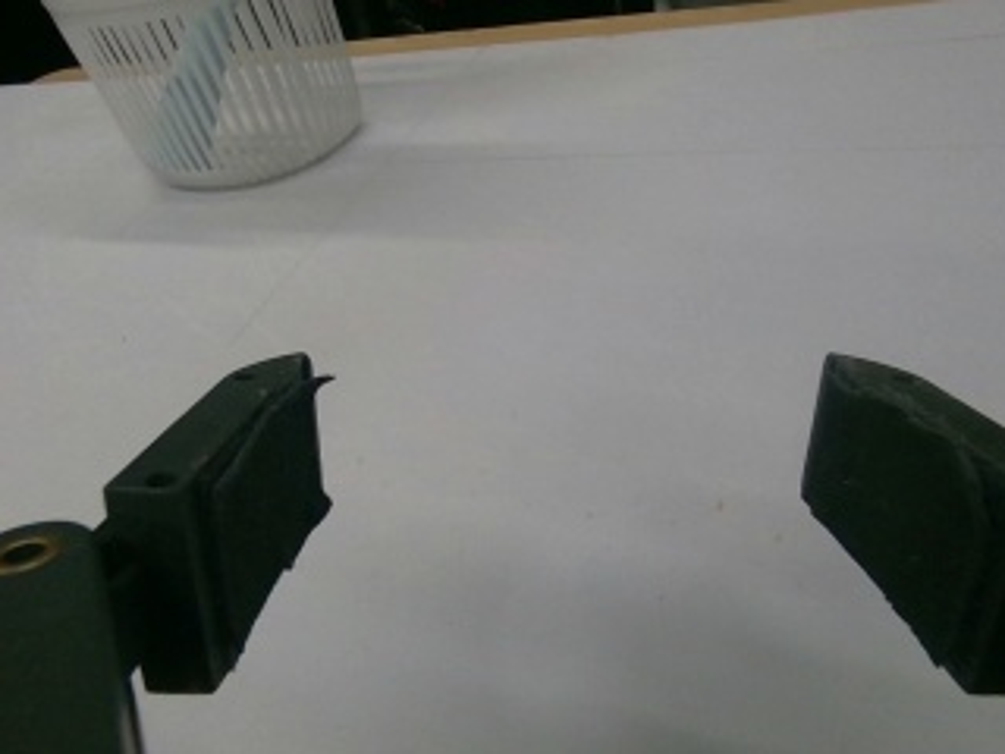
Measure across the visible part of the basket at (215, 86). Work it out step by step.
True size ≈ 11.9 cm
Edge pixels: (102, 94), (359, 94)
Size in pixels = 359 - 102 = 257 px
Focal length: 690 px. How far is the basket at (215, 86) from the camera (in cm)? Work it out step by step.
Depth = focal length · true size / size in pixels = 690 · 11.9 / 257 = 31.9 cm
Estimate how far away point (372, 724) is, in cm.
13.9
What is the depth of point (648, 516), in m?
0.16
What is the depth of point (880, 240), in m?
0.22
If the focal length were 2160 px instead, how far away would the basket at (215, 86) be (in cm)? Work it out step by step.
Depth = focal length · true size / size in pixels = 2160 · 11.9 / 257 = 100.0 cm
